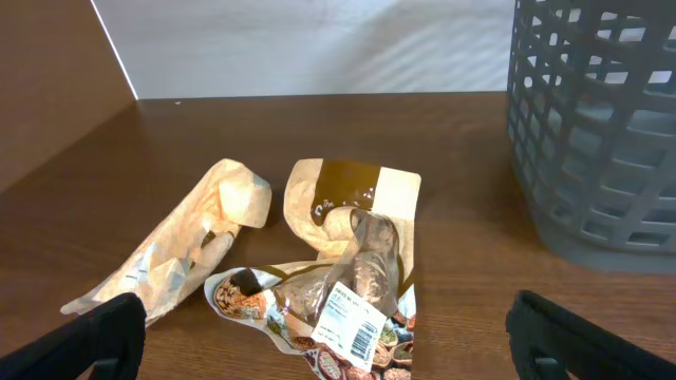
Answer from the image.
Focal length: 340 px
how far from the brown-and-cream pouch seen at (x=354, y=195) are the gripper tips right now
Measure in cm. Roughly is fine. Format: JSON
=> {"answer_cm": 23}
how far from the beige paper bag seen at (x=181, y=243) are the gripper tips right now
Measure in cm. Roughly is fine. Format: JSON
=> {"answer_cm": 25}
